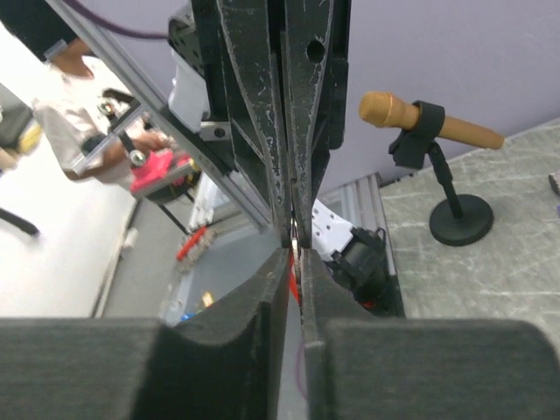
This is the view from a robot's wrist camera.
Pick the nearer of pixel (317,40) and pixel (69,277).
Pixel (317,40) is nearer.
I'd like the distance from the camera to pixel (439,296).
Estimated at 59.5 cm.
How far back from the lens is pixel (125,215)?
That's 325.3 cm.
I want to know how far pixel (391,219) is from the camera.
It's about 75.2 cm away.
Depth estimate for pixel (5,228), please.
Roughly 236.1 cm from the viewpoint.
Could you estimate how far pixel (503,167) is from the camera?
About 68.8 cm.
